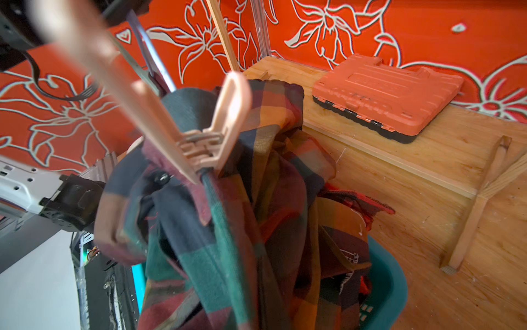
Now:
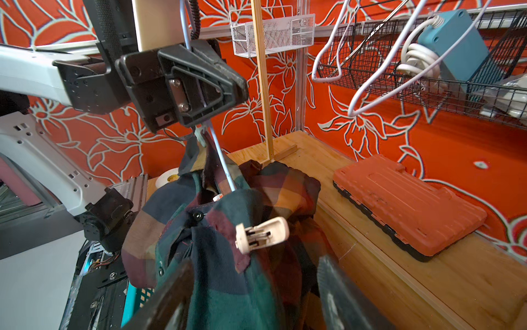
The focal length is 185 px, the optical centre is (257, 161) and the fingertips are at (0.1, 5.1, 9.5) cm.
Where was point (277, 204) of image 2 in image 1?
[260, 124]
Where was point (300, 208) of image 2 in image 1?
[288, 123]
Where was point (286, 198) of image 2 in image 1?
[269, 115]
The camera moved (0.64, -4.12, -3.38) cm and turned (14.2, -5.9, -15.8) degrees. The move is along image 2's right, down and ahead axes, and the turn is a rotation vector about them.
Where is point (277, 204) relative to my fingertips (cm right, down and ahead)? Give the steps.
Match in image 1: (260, 124)
Lens distortion: small, but non-square pixels can throw off triangulation
Depth by eye ~ 27.8 cm
Right of the camera ~ 2.9 cm
Down from the camera ~ 6.0 cm
Offset = (right, down, depth) - fingertips = (2.9, 6.0, 27.8) - (0.1, 5.1, 9.5) = (2.8, 0.9, 18.3) cm
Between the fingers? no
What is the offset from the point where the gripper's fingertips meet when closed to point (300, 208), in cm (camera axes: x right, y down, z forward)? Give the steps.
Match in image 1: (288, 123)
Lens distortion: small, but non-square pixels can throw off triangulation
Depth by eye ~ 28.7 cm
Right of the camera ~ 6.7 cm
Down from the camera ~ 6.9 cm
Offset = (right, down, depth) - fingertips = (6.7, 6.9, 28.7) - (0.1, 5.1, 9.5) = (6.6, 1.8, 19.2) cm
Between the fingers? no
